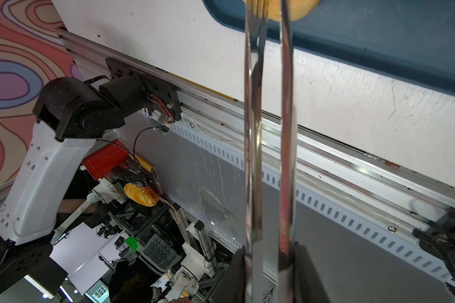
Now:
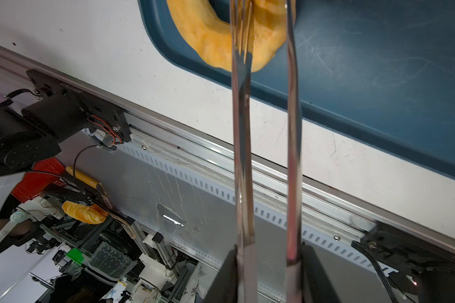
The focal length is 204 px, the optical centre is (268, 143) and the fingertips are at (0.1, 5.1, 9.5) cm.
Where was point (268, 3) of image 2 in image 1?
out of view
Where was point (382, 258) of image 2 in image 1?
out of view
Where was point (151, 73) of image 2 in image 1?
[201, 43]
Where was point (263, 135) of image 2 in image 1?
[308, 100]
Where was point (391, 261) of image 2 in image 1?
out of view
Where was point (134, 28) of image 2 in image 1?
out of view
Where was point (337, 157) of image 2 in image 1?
[397, 120]
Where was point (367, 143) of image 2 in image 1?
[439, 93]
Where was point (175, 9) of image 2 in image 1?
out of view
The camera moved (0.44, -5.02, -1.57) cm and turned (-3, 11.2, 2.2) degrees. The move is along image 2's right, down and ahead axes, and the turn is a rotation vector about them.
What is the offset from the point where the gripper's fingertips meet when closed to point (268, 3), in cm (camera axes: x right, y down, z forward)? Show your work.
Match in image 1: out of view, so can't triangulate
Estimated depth ≈ 12.9 cm
Right of the camera ≈ 0.0 cm
Down from the camera ≈ -8.3 cm
Offset = (right, down, depth) - fingertips = (0.0, -8.3, 12.9) - (0.1, 5.1, 9.5) = (-0.1, -13.4, 3.4) cm
Is that point where the fingertips would close? no
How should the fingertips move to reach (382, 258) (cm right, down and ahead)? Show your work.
Match in image 1: out of view, so can't triangulate
Estimated depth ≈ 28.2 cm
Right of the camera ≈ 15.8 cm
Down from the camera ≈ 14.9 cm
Offset = (right, down, depth) - fingertips = (15.8, 14.9, 28.2) - (0.1, 5.1, 9.5) = (15.7, 9.8, 18.7) cm
Is that point where the fingertips would close? no
